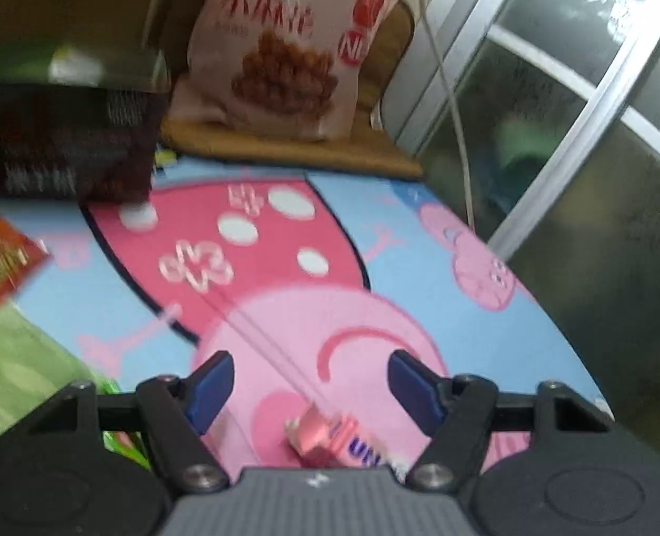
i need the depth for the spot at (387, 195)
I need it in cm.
roughly 40.5cm
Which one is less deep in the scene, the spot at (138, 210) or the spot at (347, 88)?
the spot at (138, 210)
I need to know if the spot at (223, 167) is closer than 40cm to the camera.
yes
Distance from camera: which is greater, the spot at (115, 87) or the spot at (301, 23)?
the spot at (301, 23)
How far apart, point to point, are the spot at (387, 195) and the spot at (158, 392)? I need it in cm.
roughly 35.1cm
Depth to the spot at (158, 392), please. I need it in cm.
roughly 8.7cm
